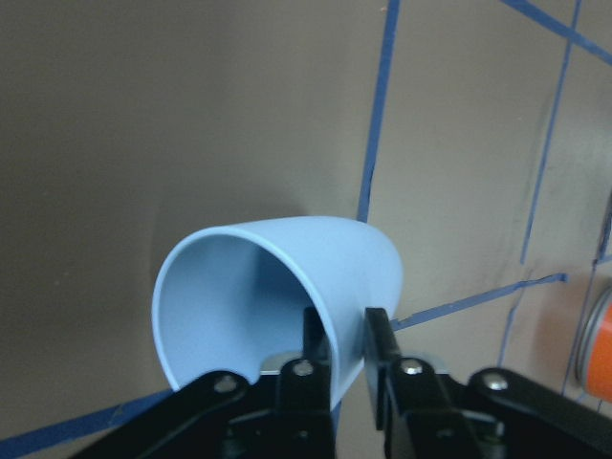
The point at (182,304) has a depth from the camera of 183 millimeters.
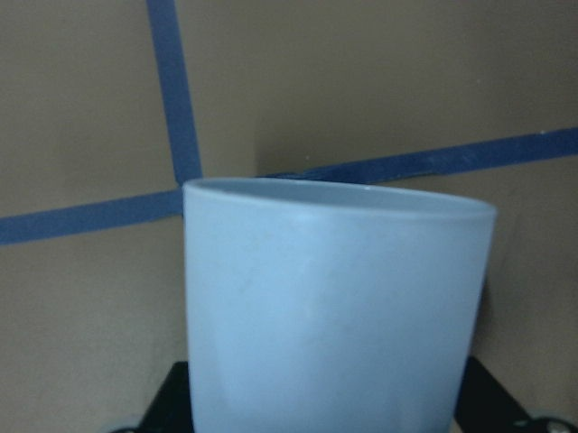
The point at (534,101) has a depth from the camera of 154 millimeters.
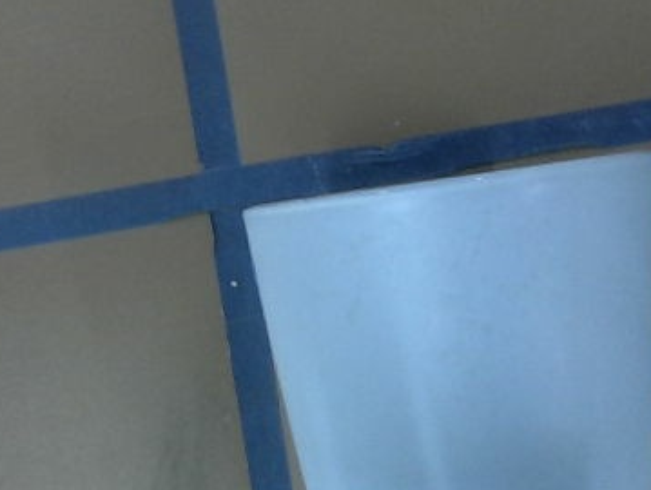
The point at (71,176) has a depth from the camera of 209 millimeters.
